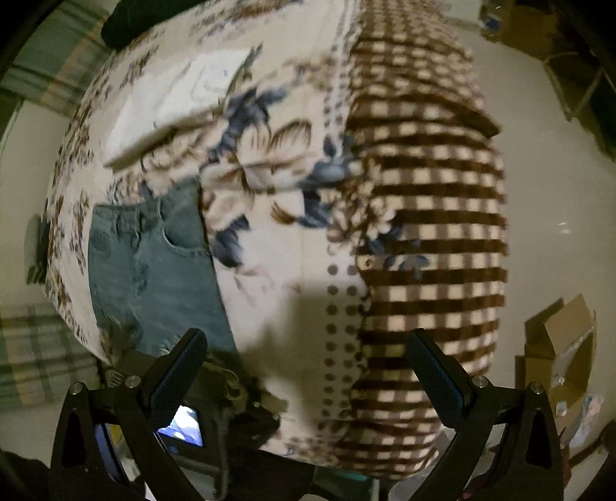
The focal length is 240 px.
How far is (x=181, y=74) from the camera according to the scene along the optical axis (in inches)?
8.91

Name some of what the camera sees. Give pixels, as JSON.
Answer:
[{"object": "cardboard box", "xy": [558, 347]}, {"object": "pants", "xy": [154, 266]}, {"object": "plaid cloth", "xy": [35, 347]}, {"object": "blanket", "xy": [277, 239]}]

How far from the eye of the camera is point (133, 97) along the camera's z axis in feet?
0.809
